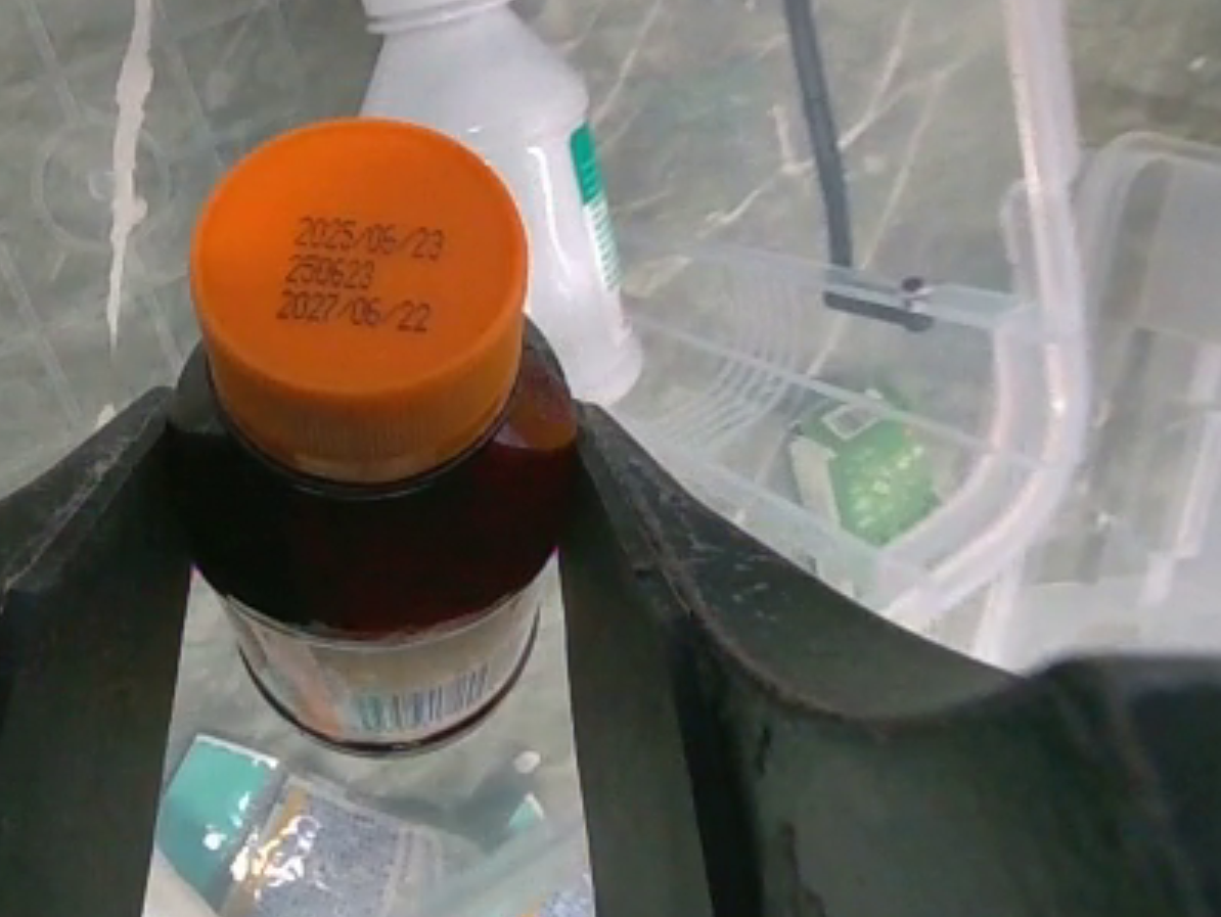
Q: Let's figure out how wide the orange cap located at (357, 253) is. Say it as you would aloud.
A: three centimetres
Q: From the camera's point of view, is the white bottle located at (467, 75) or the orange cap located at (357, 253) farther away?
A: the white bottle
